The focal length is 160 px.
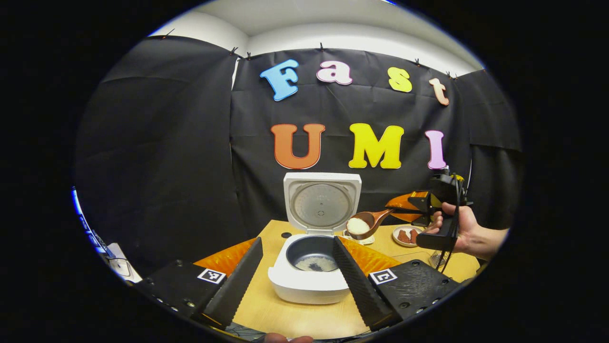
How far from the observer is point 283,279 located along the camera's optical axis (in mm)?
262

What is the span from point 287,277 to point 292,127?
2.600 feet

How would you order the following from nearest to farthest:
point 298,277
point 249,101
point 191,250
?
point 298,277
point 191,250
point 249,101

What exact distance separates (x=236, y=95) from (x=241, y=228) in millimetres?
966

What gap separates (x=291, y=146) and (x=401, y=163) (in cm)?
66.0

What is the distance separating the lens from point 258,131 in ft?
2.693

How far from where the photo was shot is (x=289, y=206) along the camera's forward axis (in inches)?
18.02

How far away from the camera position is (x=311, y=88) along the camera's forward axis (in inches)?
29.96

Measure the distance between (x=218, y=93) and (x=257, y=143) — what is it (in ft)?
1.364

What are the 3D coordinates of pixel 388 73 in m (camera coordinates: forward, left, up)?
(0.634, -0.538, 0.719)

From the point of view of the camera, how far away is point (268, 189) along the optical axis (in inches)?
34.60

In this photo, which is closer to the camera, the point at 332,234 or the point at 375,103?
the point at 332,234

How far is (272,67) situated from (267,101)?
294mm

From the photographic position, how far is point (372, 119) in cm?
74.5

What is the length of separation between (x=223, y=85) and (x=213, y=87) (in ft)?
0.265

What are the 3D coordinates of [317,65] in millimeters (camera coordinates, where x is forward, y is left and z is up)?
(708, -87, 758)

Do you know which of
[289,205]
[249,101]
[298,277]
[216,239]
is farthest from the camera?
[249,101]

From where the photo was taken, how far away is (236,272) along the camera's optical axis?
0.237ft

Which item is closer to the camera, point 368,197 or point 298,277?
point 298,277

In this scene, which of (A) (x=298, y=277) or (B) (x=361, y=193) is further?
(B) (x=361, y=193)

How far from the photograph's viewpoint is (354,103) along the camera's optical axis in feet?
2.424

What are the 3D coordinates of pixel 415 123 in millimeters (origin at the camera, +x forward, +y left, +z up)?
(679, -668, 343)

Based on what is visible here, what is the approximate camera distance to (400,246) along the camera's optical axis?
0.509m
